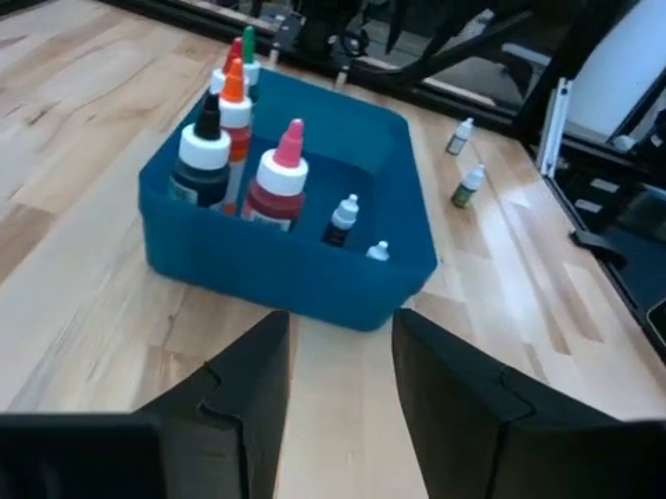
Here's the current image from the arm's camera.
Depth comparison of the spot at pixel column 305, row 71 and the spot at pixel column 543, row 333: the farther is the spot at pixel column 305, row 71.
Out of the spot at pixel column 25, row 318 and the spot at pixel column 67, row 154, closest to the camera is the spot at pixel column 25, row 318.
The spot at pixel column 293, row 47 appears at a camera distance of 69.3 centimetres.
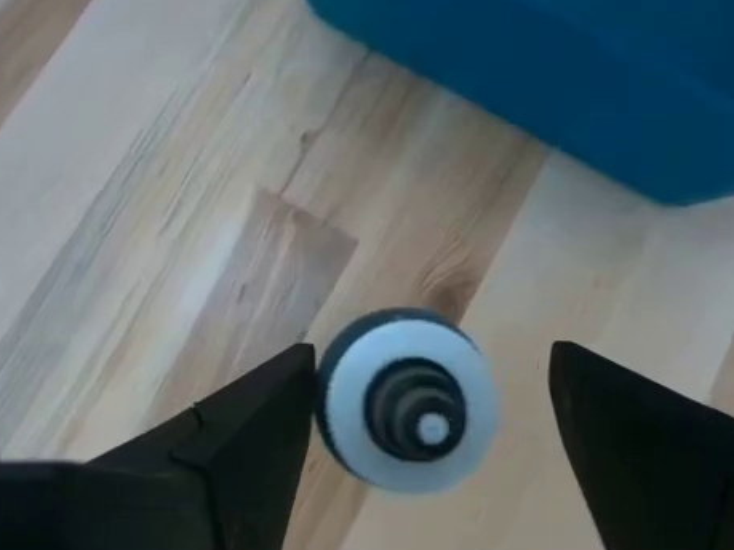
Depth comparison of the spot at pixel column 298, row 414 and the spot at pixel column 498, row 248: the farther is the spot at pixel column 498, row 248.
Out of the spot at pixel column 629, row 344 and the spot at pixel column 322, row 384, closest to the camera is the spot at pixel column 322, row 384.
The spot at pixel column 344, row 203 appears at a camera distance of 18.5 centimetres.
